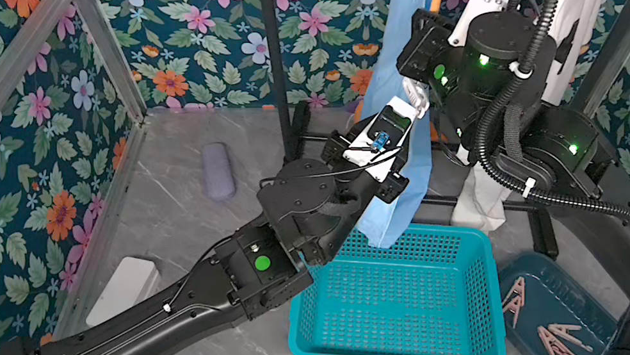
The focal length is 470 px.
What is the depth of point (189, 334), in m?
0.432
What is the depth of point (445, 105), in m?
0.441
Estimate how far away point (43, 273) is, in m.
0.891
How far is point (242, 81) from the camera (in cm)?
119.3
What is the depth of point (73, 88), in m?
0.991
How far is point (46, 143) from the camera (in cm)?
90.7
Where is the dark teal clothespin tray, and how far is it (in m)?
(549, 311), 0.890 m
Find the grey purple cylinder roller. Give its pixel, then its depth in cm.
(214, 155), 110.6 cm
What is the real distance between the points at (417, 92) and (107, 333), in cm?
39.4
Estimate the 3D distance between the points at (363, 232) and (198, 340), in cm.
28.5
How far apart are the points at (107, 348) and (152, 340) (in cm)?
3.7
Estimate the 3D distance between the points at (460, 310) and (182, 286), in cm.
61.6
